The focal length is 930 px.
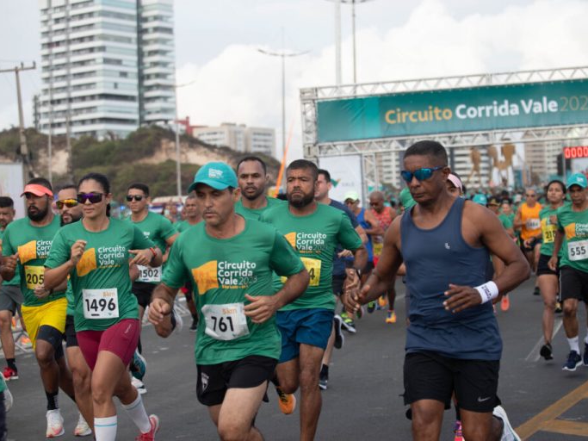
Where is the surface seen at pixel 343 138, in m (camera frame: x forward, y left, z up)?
(31.27, -1.65, 2.76)

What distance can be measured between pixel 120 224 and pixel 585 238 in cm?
535

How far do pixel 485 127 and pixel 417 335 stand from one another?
2652 cm

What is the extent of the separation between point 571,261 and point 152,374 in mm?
4870

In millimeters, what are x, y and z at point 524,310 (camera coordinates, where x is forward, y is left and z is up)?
(15524, -3847, -1500)

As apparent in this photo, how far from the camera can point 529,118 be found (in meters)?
30.5

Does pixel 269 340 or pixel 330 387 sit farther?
pixel 330 387

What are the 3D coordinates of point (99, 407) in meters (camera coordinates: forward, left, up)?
(6.28, 1.31, -1.26)

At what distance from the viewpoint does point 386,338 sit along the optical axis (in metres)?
13.0

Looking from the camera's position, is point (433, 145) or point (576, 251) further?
point (576, 251)

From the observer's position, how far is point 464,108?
30732 millimetres

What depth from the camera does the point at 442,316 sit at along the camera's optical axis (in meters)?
5.18

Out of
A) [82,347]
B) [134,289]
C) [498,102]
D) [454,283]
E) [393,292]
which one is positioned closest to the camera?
[454,283]

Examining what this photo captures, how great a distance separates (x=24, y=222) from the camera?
27.7 ft

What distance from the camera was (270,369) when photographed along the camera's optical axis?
5435 mm

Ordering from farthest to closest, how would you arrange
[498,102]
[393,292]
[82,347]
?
[498,102], [393,292], [82,347]

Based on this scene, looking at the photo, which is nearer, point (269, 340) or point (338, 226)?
point (269, 340)

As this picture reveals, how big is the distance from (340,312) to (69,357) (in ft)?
30.4

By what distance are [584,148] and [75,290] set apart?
40.4m

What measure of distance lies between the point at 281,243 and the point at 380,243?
11801 mm

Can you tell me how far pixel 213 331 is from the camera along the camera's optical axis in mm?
5378

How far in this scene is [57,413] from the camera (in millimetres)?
7828

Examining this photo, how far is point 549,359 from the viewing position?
10389 mm
